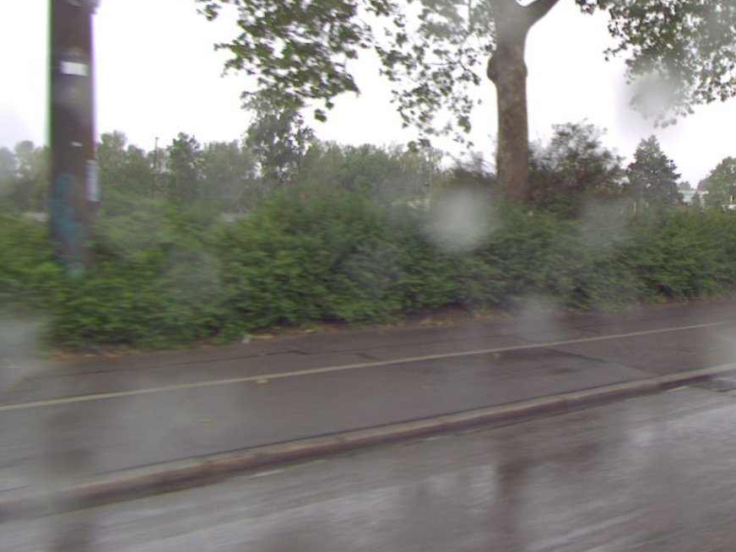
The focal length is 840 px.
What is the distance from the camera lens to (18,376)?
26.3 ft

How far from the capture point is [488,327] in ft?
36.1

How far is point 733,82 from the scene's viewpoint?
22.6 meters

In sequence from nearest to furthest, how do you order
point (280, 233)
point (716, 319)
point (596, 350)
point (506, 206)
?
point (596, 350)
point (280, 233)
point (716, 319)
point (506, 206)

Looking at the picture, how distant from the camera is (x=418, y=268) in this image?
11.3 meters

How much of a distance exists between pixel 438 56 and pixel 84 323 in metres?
10.2

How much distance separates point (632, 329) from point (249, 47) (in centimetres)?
636

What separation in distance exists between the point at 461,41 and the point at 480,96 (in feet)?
3.68

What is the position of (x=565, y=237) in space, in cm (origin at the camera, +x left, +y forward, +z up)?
(-304, 1262, 55)

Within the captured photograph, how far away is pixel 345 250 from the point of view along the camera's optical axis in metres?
10.9

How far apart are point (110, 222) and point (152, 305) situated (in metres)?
1.44

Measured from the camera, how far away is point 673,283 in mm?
13878

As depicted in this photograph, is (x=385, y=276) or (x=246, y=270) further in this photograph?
(x=385, y=276)

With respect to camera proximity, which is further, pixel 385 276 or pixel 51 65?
pixel 385 276

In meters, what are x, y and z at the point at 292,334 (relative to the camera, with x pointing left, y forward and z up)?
(0.85, 10.30, -0.66)

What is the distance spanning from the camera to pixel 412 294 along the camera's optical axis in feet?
37.3

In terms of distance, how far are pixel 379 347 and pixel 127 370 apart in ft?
8.36

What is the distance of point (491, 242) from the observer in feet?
39.4

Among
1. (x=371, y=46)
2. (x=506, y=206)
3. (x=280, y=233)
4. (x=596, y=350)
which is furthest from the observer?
(x=371, y=46)

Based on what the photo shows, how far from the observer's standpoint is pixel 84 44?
9.42m

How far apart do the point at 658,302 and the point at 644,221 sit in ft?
7.02

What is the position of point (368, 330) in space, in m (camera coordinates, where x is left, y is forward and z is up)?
(-0.03, 10.60, -0.64)

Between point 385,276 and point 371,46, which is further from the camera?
point 371,46
